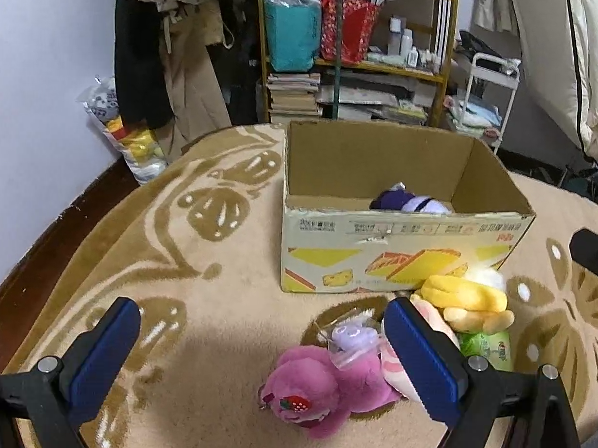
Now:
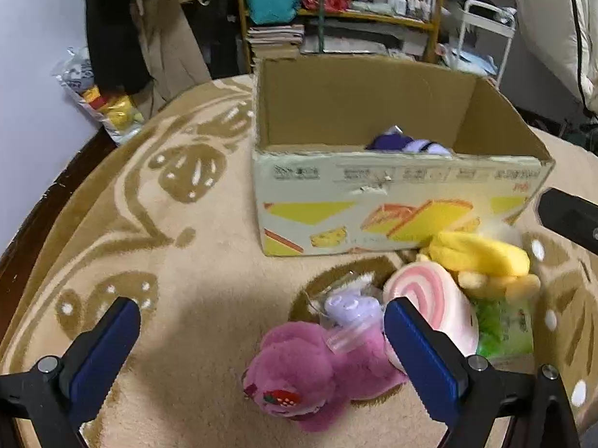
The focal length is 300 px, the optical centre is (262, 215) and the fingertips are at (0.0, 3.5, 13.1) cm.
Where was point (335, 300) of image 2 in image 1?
[341, 329]
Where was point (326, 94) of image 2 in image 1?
[341, 154]
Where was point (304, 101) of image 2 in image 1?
[322, 160]
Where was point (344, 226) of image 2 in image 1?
[351, 269]
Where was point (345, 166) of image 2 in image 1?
[355, 222]
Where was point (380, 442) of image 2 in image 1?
out of view
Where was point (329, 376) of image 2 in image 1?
[334, 388]
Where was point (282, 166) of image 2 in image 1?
[306, 220]
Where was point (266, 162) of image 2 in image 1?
[293, 215]
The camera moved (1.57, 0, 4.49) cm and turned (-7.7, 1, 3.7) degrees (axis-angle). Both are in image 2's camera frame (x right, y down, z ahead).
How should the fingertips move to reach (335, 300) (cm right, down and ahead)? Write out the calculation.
Match in image 1: (341, 329)
Lens distortion: too large to triangulate
Depth ≈ 20.3 cm
Right of the camera ≈ 5.2 cm
Down from the camera ≈ 6.1 cm
From the fingertips = (right, down, depth) - fingertips = (5.2, 6.1, 20.3) - (0.0, 3.5, 13.1) = (5.2, 2.6, 7.2) cm
Between the fingers? no
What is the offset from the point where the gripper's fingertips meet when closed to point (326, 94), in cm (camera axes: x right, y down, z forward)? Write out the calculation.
Match in image 1: (341, 154)
Lens distortion: too large to triangulate
Depth ≈ 27.7 cm
Right of the camera ≈ 6.4 cm
Down from the camera ≈ -12.0 cm
From the fingertips = (right, down, depth) - fingertips = (6.4, -12.0, 27.7) - (0.0, 3.5, 13.1) = (6.4, -15.5, 14.6) cm
Between the fingers? no
